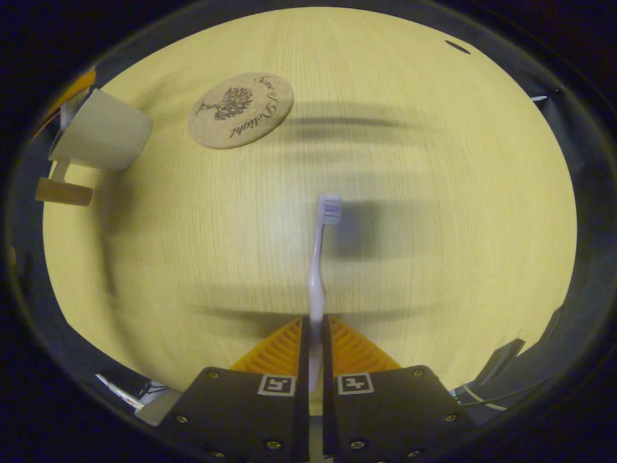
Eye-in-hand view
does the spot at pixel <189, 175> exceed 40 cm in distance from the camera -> No.
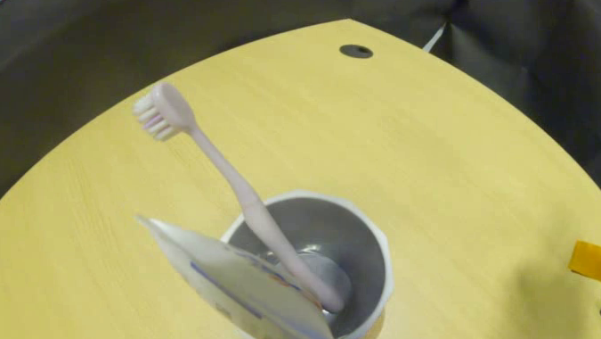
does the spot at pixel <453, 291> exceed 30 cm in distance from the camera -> No.
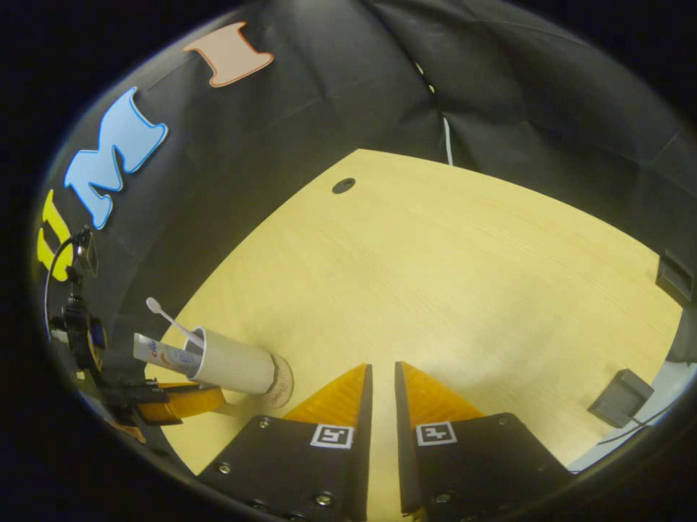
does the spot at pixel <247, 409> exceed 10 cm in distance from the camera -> Yes.
